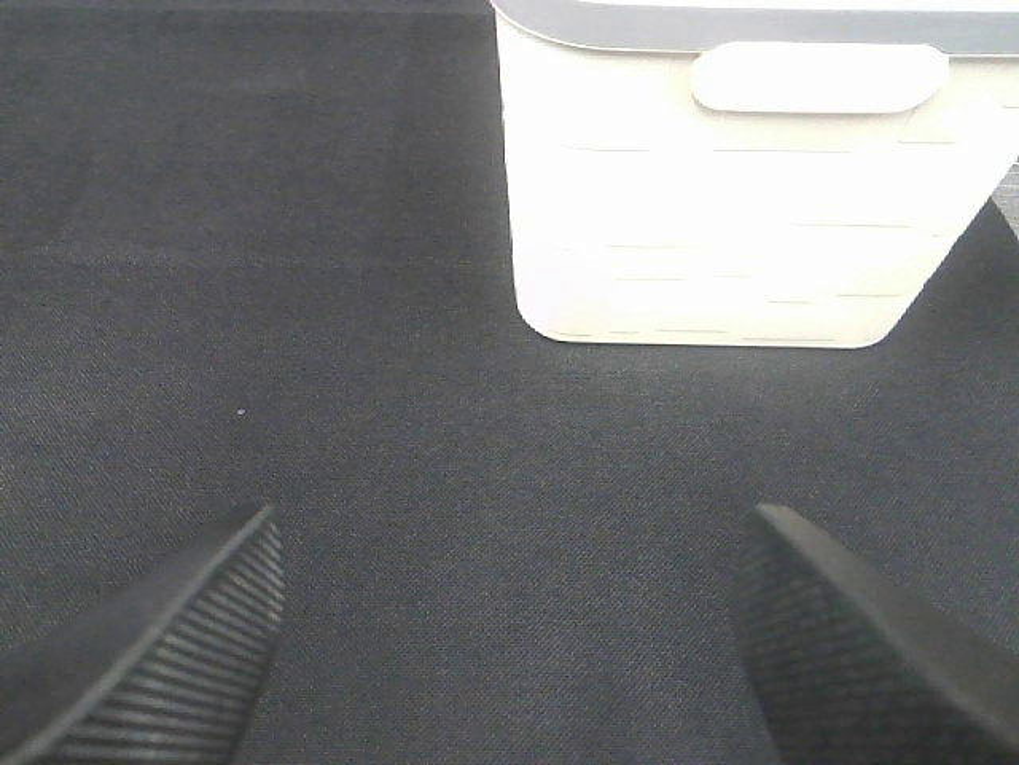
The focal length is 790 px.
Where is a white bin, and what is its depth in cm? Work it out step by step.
Position in the image: (733, 192)
Opposite edges: (507, 174), (1005, 174)
Size in pixels = 1005 − 507 = 498 px
Actual size ≈ 21.0 cm
Depth = focal length × actual size ÷ size in pixels = 790 × 21.0 ÷ 498 = 33.3 cm
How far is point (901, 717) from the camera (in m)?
0.079
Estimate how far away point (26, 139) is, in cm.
56.6
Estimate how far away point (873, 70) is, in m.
0.289
